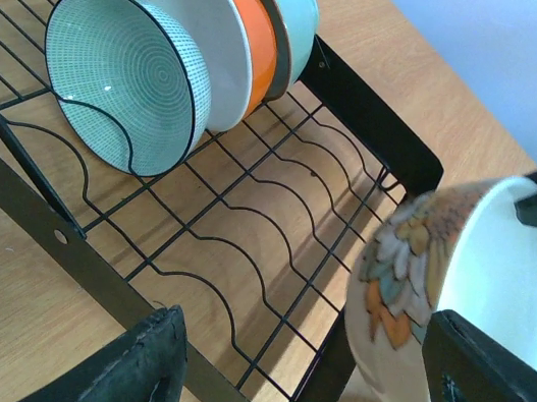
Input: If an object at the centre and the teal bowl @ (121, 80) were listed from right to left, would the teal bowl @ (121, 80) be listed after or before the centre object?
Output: after
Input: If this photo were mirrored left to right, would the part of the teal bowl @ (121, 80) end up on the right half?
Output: yes
